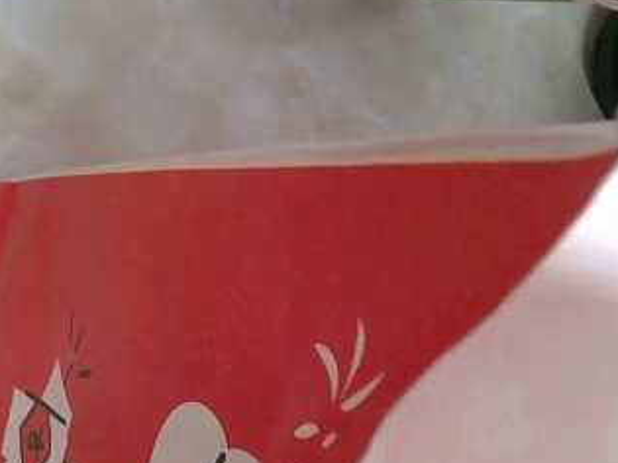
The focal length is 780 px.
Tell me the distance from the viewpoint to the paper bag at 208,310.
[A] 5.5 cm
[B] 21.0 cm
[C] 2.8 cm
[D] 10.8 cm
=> D
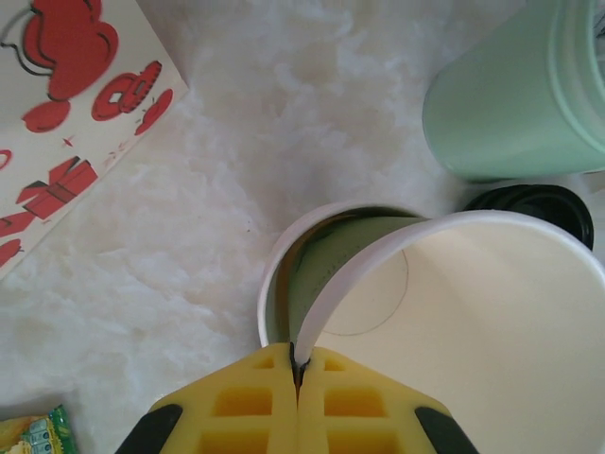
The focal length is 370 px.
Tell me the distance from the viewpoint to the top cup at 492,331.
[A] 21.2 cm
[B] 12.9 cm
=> B
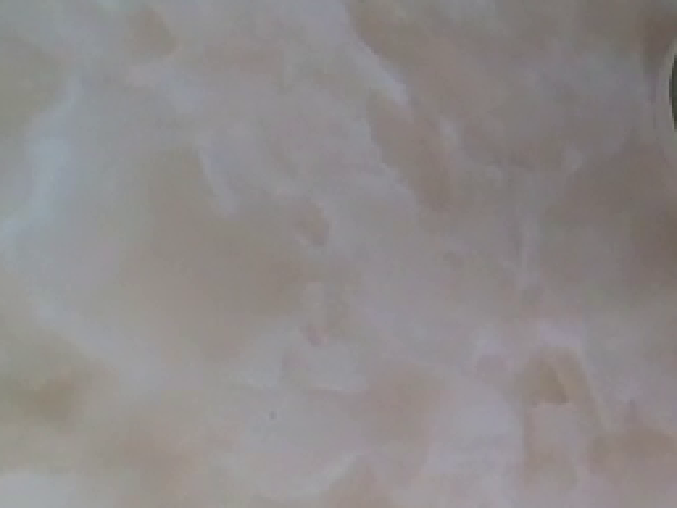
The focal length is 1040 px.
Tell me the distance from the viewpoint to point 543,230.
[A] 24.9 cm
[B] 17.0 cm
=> A
